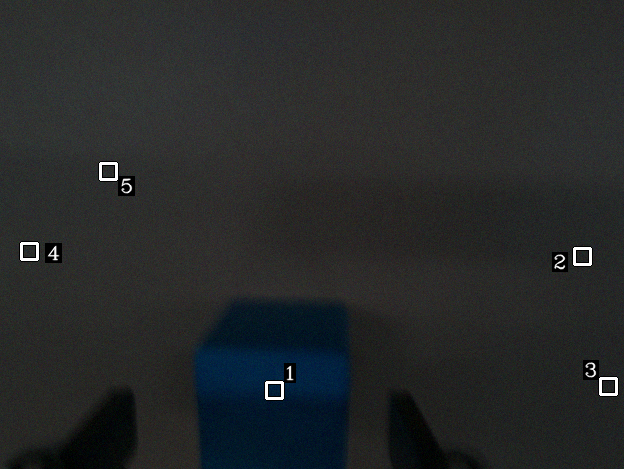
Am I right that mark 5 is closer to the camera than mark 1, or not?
No

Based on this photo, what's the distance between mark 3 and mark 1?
Just about 14.2 centimetres.

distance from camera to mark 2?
17.4 centimetres from the camera.

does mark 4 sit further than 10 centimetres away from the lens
Yes

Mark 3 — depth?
Approximately 18.4 centimetres.

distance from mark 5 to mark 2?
Approximately 19.0 centimetres.

